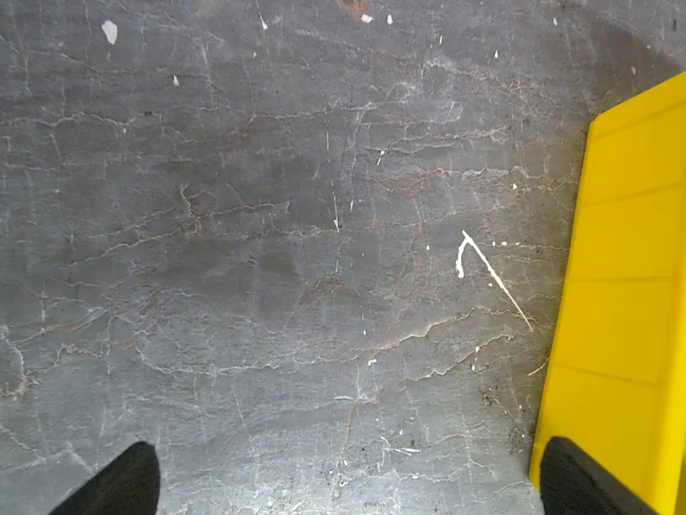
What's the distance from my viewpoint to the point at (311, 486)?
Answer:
Roughly 19.1 centimetres from the viewpoint.
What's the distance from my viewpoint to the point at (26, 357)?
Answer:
Roughly 16.5 centimetres from the viewpoint.
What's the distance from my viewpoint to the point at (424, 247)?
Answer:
Roughly 21.9 centimetres from the viewpoint.
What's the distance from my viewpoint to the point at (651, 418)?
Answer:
Roughly 16.6 centimetres from the viewpoint.
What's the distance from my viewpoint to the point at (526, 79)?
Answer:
Roughly 25.0 centimetres from the viewpoint.
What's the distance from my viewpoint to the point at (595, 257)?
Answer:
Roughly 22.4 centimetres from the viewpoint.
